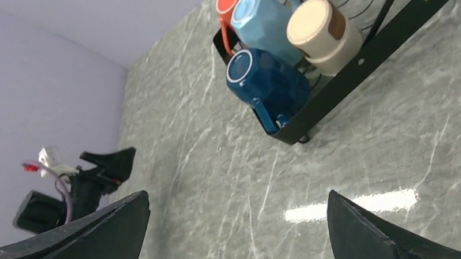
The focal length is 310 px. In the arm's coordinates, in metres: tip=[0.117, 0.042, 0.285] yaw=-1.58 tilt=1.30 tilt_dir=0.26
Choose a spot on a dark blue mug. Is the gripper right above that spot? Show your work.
Dark blue mug: pixel (265, 81)
Going straight down, the gripper lands at: (419, 235)
Gap right in the picture ≈ -0.125 m
Gap up in the picture ≈ 0.199 m
Picture right, in the arm's axes = (cos(yaw), sin(yaw)) = (cos(-1.58), sin(-1.58)) = (-0.009, -1.000)
Picture up, in the arm's axes = (-sin(yaw), cos(yaw)) = (1.000, -0.009)
Move = gap right × picture right + gap up × picture up = -0.125 × (-0.009, -1.000) + 0.199 × (1.000, -0.009) = (0.200, 0.123) m
New position = tip + move = (0.117, 0.042) + (0.200, 0.123) = (0.317, 0.165) m
Length of the move = √(0.200² + 0.123²) = 0.235 m
Lined up (within 0.02 m)? 0.235 ≥ 0.02, so no
